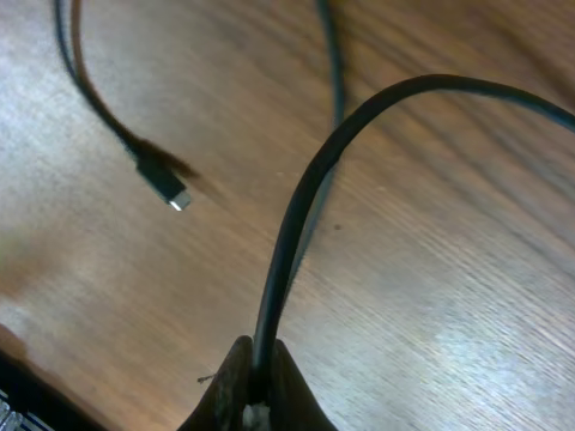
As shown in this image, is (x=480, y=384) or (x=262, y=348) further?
(x=480, y=384)

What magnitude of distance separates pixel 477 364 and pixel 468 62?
0.13 metres

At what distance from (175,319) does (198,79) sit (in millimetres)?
138

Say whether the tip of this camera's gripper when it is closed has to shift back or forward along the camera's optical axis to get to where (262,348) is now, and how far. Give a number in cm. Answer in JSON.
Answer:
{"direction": "back", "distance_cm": 1.7}

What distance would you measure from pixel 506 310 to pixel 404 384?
6.4 cm

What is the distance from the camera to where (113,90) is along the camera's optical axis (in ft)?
0.58

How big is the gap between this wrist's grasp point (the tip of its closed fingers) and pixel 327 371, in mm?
126

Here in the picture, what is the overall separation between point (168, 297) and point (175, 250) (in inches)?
1.33

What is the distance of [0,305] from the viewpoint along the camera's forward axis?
278 millimetres

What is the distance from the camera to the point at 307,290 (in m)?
0.19

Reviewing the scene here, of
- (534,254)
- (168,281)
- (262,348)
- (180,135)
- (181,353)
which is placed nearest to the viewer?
(262,348)

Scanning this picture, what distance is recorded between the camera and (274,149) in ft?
0.54

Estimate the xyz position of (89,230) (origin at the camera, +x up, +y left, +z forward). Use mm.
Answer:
(-9, 115, 218)

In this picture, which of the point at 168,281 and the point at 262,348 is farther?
the point at 168,281

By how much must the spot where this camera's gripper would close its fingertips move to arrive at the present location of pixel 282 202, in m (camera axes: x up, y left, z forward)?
(0.040, -0.003, 0.080)

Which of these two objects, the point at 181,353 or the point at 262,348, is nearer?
the point at 262,348

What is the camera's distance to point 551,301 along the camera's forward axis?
0.16 meters

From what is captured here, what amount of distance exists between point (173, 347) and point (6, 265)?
0.13 meters

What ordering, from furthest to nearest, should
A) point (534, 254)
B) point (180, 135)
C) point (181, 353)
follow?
point (181, 353) → point (180, 135) → point (534, 254)

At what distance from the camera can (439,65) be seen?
0.446 feet

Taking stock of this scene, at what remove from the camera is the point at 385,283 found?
17.6cm

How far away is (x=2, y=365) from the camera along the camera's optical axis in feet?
1.00

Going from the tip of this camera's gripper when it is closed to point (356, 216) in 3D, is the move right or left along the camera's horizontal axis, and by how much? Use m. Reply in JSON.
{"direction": "right", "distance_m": 0.035}

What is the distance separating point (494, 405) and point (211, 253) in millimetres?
152

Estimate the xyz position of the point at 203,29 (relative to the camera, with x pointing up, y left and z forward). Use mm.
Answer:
(75, 34, 153)

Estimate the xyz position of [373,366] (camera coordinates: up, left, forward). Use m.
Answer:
(-0.076, -0.043, 0.198)

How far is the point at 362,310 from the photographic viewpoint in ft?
0.61
